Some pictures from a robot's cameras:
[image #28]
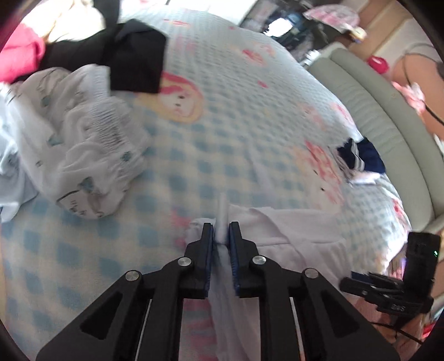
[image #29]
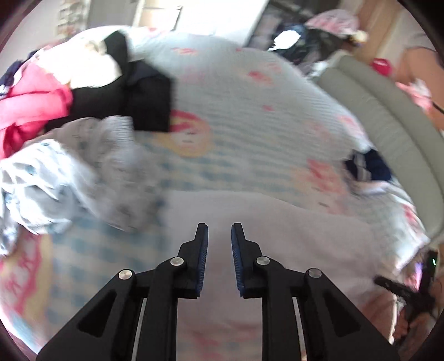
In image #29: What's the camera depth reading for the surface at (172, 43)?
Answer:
57.8 cm
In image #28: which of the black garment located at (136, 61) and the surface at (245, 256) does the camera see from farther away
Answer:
the black garment located at (136, 61)
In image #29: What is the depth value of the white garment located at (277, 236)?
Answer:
18.9 cm
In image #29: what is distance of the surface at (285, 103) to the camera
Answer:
55.2 cm
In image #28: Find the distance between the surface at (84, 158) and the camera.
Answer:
7.3 cm
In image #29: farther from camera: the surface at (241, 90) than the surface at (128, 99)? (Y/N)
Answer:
Y
